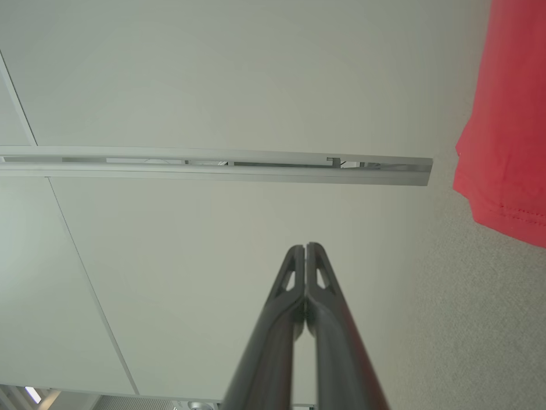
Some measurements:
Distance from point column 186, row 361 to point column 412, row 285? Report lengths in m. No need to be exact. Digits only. 1.04
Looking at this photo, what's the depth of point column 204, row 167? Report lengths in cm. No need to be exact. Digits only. 78
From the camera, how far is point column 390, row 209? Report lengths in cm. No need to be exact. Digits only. 73
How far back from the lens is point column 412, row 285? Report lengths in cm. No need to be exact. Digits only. 41
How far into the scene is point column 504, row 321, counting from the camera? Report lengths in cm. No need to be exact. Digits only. 20
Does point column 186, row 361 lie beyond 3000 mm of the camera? No
